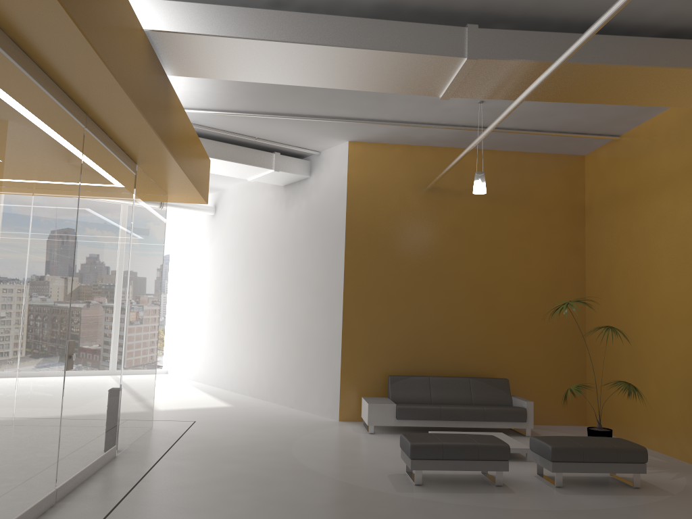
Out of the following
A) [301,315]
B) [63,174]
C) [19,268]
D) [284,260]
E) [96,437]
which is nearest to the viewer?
[19,268]

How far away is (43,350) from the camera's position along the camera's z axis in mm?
4554

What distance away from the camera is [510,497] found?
217 inches

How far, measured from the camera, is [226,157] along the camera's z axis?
9824 millimetres

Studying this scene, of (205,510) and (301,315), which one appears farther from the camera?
(301,315)

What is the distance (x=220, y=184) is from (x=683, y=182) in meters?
9.16

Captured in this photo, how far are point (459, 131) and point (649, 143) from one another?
2638 millimetres

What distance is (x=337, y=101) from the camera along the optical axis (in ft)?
26.4

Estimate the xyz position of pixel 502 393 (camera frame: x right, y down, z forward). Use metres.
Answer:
(2.40, 2.06, 9.20)

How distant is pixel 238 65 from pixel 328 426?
17.7 ft

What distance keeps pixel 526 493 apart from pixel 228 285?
8.87m

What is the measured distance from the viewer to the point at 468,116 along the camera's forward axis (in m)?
8.48

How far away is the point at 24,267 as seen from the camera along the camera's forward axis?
4175 millimetres

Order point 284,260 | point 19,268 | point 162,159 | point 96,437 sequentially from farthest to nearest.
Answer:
point 284,260
point 162,159
point 96,437
point 19,268

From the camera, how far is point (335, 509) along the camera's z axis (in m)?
5.01

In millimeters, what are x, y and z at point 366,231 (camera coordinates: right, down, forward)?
(334, -454, 9711)

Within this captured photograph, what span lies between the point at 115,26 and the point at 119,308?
3.20 m

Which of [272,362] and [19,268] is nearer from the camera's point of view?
[19,268]

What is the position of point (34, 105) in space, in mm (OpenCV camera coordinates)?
(-2193, -1081, 4213)

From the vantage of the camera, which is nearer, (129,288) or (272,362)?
(129,288)

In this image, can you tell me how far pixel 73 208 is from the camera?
5041 millimetres

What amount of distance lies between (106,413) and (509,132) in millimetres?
6624

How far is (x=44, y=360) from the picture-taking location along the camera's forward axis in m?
4.59
